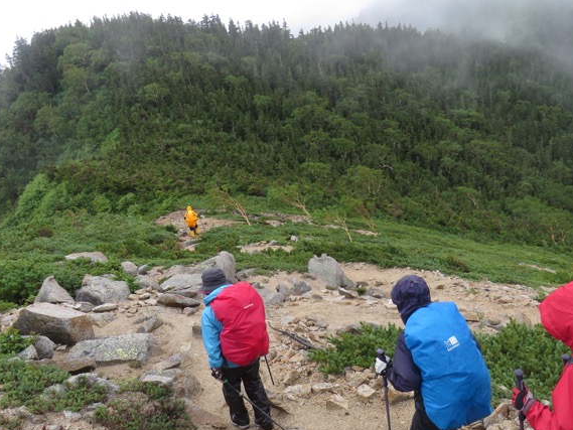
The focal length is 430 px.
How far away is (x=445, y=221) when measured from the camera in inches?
1634

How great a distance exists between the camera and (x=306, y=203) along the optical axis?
127 ft

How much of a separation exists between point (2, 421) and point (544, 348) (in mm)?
7683

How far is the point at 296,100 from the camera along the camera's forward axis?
2803 inches

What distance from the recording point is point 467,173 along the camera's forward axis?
67457mm

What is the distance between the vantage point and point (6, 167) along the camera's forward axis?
59372 mm

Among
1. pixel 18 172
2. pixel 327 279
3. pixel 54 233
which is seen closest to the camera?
pixel 327 279

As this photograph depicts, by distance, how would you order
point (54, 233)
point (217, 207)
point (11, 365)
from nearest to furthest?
point (11, 365), point (54, 233), point (217, 207)

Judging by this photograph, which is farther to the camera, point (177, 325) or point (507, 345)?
point (177, 325)

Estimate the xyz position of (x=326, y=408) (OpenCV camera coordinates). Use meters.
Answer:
(0.57, 2.71, 5.93)

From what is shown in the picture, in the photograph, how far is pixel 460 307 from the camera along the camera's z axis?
36.4ft

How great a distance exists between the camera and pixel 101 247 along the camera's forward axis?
674 inches

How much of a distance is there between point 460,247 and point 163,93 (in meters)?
45.0

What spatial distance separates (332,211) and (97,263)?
681 inches

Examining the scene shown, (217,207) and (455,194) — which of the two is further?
(455,194)

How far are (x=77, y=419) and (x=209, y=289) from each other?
210cm

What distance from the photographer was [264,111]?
65.2m

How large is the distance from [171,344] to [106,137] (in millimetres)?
50858

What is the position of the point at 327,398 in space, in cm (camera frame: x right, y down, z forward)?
(60, 265, 613)

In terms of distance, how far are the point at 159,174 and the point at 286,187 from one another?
11.9 metres

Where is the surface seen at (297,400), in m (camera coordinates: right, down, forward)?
(0.17, 2.69, 6.18)

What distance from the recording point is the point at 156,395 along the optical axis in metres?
5.67
